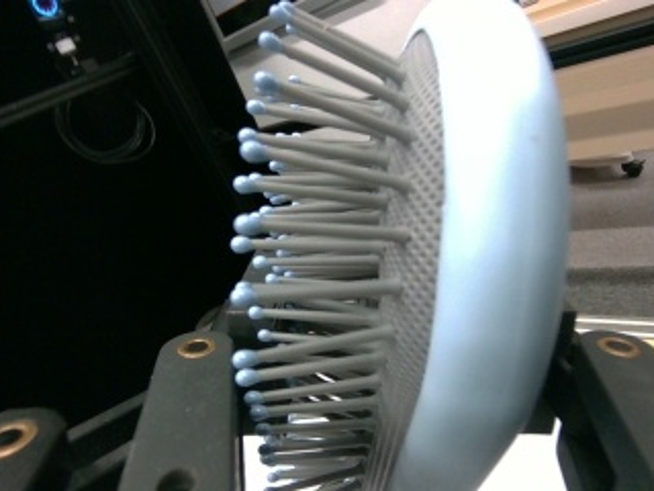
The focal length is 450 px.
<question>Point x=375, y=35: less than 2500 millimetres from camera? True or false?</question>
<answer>True</answer>
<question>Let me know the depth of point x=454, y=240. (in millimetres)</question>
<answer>Approx. 61 millimetres</answer>
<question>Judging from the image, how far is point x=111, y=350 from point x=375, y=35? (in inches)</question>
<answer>Approx. 47.0 inches</answer>
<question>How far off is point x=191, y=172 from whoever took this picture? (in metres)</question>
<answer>Approx. 1.482 metres</answer>
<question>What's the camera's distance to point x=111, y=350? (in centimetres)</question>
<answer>Approx. 133.7 centimetres</answer>
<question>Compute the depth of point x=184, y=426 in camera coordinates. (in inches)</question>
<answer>Approx. 2.4 inches</answer>
